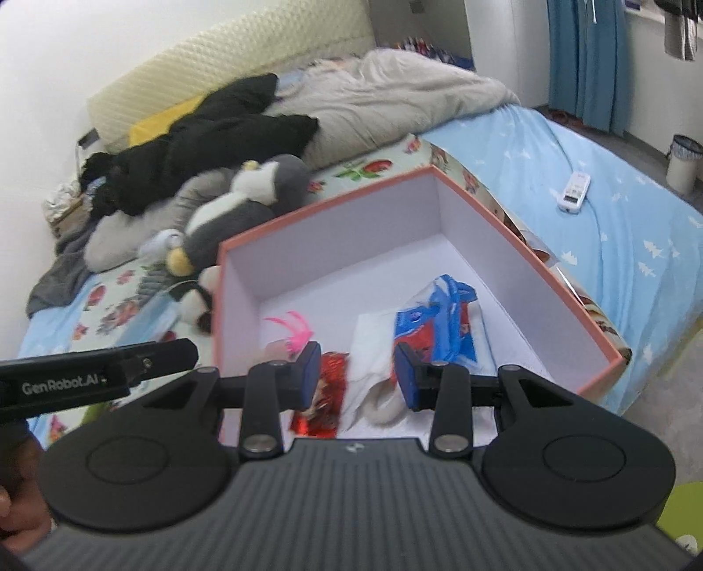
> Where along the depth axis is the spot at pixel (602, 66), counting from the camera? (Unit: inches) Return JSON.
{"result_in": 50.5}
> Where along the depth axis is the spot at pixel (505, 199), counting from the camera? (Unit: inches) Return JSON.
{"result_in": 20.1}
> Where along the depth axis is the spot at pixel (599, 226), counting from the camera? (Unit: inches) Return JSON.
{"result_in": 16.0}
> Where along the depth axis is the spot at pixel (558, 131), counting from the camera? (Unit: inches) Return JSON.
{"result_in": 25.8}
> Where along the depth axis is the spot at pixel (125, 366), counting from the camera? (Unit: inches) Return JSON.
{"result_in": 4.2}
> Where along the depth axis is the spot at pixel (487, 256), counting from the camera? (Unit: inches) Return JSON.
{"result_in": 14.2}
